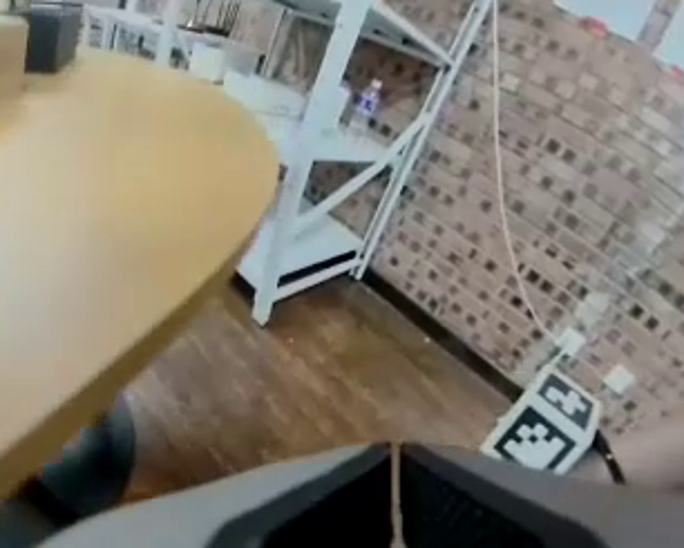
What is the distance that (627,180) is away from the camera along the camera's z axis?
0.805 metres

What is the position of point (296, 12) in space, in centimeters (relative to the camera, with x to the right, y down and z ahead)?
(-24.2, -124.0, 138.2)

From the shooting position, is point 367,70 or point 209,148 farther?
point 367,70

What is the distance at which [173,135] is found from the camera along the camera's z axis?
0.315m

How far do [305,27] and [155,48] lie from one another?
2.270ft

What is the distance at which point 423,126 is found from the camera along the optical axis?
1.136 metres

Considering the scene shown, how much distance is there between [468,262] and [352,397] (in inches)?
25.55

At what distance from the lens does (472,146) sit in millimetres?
1091

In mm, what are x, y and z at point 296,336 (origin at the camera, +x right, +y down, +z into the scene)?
(-156, 211, 1128)

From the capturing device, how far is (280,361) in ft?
3.363

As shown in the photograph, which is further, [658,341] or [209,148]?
[658,341]

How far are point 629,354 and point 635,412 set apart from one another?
247 millimetres

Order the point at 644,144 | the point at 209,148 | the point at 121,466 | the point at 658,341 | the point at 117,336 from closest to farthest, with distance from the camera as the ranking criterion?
the point at 117,336, the point at 209,148, the point at 121,466, the point at 644,144, the point at 658,341

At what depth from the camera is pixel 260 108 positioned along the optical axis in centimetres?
100.3

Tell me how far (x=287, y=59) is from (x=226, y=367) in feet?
4.752

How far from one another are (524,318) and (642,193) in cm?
58.8

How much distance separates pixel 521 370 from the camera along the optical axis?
1.163 m

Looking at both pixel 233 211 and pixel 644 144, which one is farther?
pixel 644 144

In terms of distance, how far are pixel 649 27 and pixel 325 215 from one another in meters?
1.416

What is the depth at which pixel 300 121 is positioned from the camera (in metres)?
1.061

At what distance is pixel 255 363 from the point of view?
0.989 meters

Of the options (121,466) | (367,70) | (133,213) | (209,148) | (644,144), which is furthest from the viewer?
(367,70)

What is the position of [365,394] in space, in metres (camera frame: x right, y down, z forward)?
(0.070, 0.383, 1.024)
